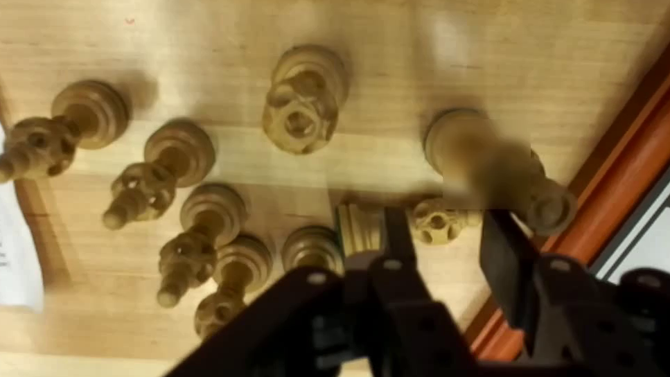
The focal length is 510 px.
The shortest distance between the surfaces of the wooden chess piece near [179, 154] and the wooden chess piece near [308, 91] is 3.7 centimetres.
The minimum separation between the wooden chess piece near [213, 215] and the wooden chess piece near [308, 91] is 5.0 centimetres.
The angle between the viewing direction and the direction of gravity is 23 deg.
